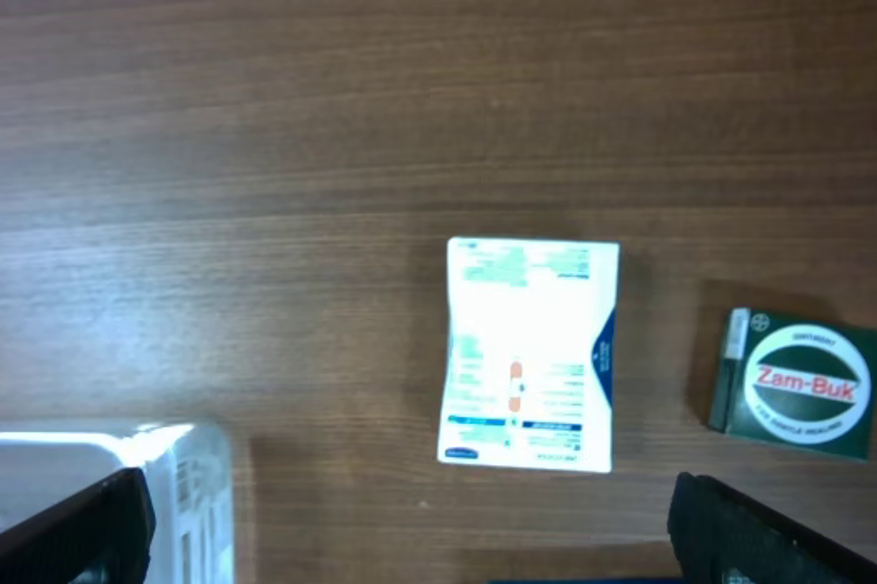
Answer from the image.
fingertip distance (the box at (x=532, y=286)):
17.2 cm.
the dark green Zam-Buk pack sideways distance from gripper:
Right by 17.7 cm.
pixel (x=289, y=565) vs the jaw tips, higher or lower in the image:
Lower.
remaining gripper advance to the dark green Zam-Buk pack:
14.8 cm.
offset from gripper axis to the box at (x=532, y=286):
Right by 4.9 cm; down by 2.9 cm.
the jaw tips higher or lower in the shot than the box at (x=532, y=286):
Lower.
